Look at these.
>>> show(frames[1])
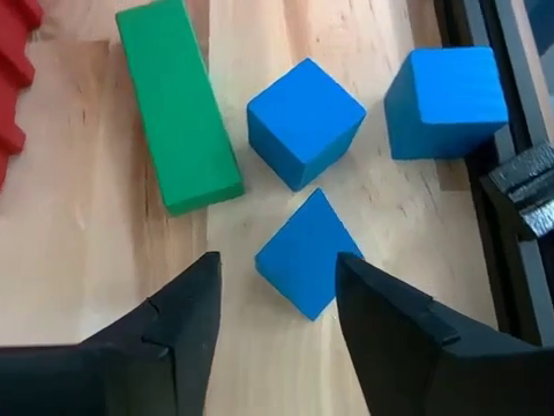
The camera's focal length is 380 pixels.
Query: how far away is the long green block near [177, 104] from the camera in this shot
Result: 5.8 inches
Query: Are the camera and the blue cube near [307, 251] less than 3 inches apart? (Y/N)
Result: N
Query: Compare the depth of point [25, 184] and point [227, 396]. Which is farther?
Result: point [25, 184]
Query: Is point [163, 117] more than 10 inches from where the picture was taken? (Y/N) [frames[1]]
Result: N
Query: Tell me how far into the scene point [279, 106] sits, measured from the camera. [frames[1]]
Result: 5.1 inches
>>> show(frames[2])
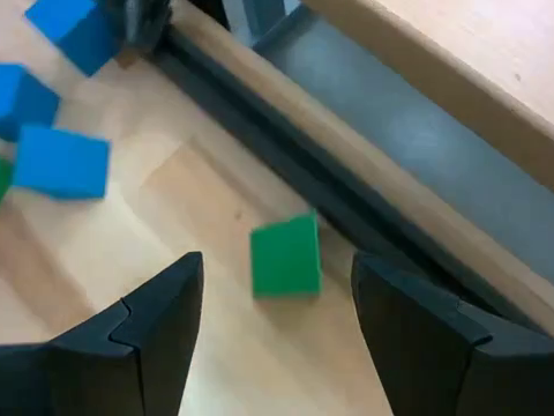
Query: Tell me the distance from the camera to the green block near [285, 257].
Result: 6.2 inches
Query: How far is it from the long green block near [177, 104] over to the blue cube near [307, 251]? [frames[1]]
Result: 3.0 inches
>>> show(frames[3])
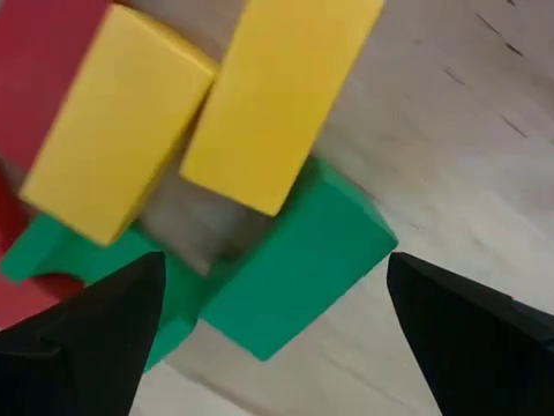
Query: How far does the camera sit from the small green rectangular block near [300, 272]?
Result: 4.6 inches
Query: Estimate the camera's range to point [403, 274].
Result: 3.9 inches
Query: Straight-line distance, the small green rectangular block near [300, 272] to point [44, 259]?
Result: 3.3 inches
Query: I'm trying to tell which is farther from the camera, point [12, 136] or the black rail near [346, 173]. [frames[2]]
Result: point [12, 136]
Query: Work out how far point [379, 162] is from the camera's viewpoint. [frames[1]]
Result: 6.2 inches
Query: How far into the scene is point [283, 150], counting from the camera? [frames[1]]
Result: 5.1 inches
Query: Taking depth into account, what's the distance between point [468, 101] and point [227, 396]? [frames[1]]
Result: 5.2 inches
